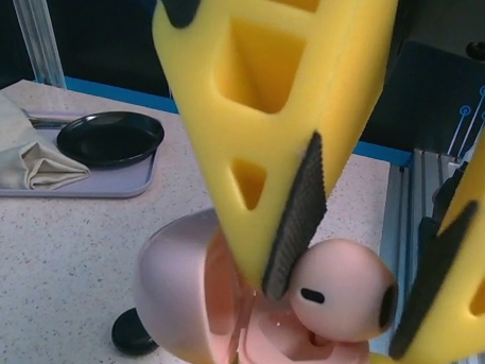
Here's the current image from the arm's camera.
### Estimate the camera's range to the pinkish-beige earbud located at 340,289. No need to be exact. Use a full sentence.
The pinkish-beige earbud located at 340,289 appears at a camera distance of 6 cm.

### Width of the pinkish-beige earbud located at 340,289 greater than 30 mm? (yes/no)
No

